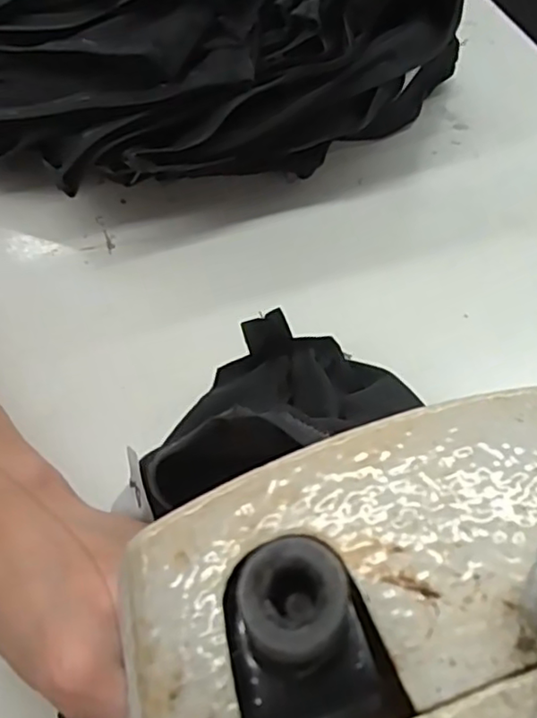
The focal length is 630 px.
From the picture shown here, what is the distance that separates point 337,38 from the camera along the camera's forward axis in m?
0.345

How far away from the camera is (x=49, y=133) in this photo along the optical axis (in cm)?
36.6

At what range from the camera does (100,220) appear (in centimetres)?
39.8

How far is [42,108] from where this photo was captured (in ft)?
1.189

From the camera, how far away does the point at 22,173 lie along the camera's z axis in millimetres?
419

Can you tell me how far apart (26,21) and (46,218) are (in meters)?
0.116

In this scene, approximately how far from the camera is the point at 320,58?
343 mm

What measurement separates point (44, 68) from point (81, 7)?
4.3 cm

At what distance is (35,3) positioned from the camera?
0.371 m

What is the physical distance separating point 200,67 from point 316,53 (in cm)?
6.6

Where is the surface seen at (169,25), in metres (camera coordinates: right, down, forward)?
(-0.054, -0.185, 0.336)

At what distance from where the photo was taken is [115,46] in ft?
1.094

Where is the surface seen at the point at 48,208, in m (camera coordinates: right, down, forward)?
(-0.141, -0.099, 0.406)

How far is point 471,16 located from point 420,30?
0.565 ft

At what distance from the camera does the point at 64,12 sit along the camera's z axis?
1.203 feet

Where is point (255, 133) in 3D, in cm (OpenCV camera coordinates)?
(-0.7, -13.0, 35.0)

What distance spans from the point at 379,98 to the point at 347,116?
22mm

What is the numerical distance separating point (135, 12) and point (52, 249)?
0.478ft
